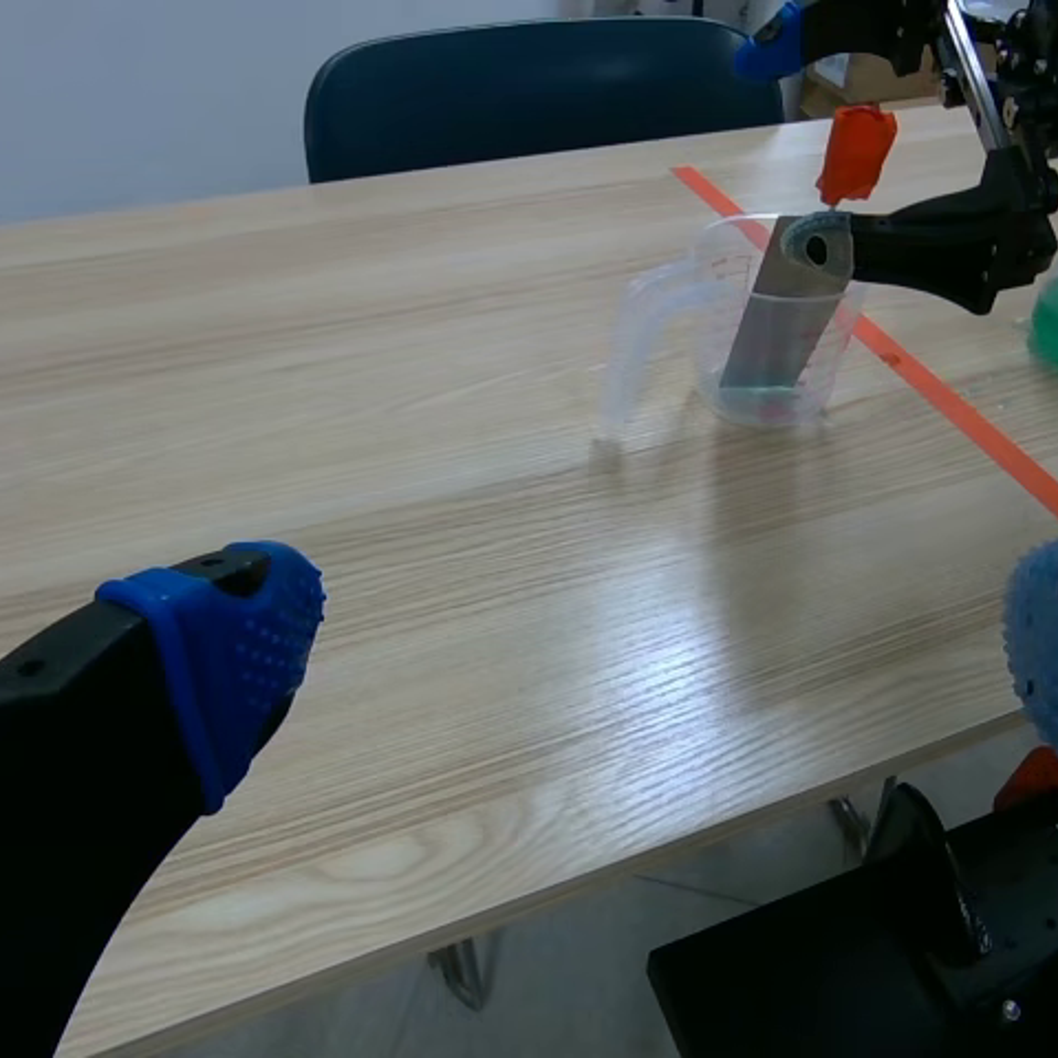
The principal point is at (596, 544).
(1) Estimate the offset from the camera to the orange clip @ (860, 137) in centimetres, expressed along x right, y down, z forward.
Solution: 9.4, -14.5, 30.5
